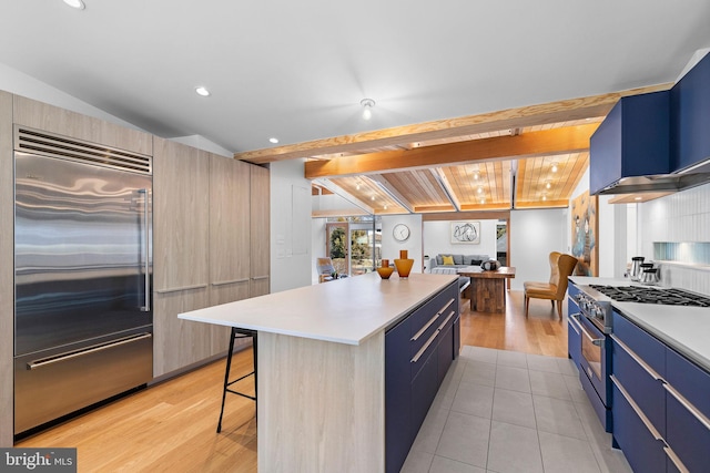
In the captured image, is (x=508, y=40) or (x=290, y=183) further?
(x=290, y=183)

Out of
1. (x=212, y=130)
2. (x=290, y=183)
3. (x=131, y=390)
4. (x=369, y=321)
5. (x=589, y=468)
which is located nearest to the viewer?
(x=369, y=321)

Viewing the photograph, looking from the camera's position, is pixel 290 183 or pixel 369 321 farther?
pixel 290 183

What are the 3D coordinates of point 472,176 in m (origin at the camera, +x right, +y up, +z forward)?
(2.17, 1.11, 5.90)

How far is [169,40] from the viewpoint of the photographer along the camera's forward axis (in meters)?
1.93

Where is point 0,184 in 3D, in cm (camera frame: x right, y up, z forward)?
(-209, 31, 188)

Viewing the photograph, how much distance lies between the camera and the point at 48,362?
2.08m

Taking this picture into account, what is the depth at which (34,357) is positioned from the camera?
202 cm

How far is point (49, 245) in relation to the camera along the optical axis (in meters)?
2.07

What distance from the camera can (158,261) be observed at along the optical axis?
274cm

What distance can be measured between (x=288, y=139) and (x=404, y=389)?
269cm

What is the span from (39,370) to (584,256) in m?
6.49

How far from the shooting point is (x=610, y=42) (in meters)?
1.81

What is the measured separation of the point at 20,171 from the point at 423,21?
2559 mm

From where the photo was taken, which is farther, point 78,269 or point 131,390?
point 131,390

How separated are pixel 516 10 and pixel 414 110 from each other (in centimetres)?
112

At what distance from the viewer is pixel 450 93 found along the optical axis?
7.94 ft

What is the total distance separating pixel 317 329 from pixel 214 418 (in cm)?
153

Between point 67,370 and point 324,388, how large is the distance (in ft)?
6.50

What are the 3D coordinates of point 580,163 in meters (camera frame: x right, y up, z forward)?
(3.40, 1.10, 4.80)

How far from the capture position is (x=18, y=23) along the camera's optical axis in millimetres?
1853

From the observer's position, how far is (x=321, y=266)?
8953mm

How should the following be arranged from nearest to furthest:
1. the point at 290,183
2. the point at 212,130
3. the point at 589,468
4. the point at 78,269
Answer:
1. the point at 589,468
2. the point at 78,269
3. the point at 212,130
4. the point at 290,183
